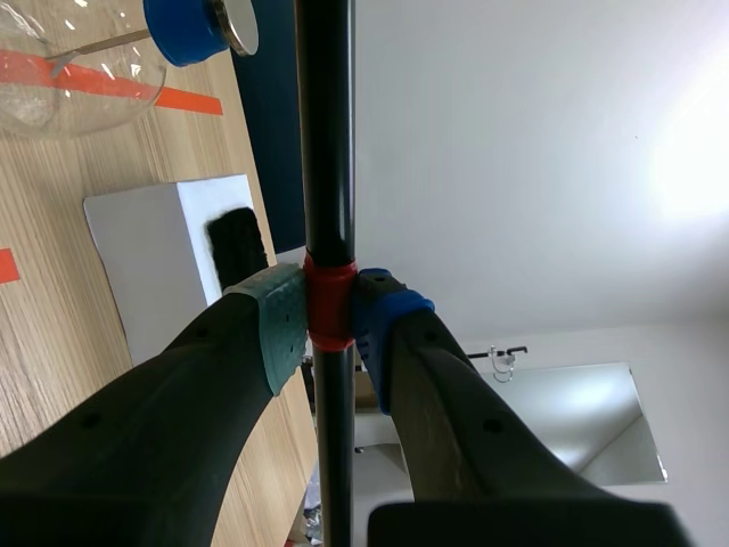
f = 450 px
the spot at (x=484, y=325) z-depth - 2.3 metres
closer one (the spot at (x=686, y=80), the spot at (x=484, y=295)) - the spot at (x=686, y=80)
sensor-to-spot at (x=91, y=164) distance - 0.3 metres
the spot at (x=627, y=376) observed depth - 2.3 metres
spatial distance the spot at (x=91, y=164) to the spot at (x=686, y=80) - 1.7 metres
